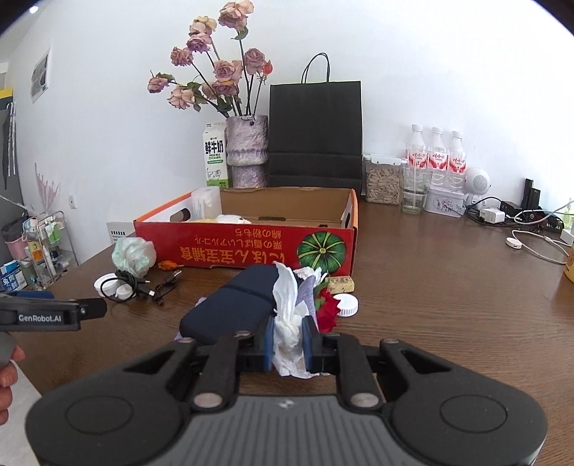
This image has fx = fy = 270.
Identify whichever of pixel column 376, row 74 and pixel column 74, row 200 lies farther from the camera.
Pixel column 74, row 200.
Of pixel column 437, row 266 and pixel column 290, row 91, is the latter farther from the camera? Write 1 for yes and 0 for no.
1
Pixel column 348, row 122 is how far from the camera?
60.3cm.
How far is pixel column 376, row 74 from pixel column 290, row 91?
26.2cm.
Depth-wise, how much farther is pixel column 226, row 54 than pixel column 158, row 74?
9.5cm.
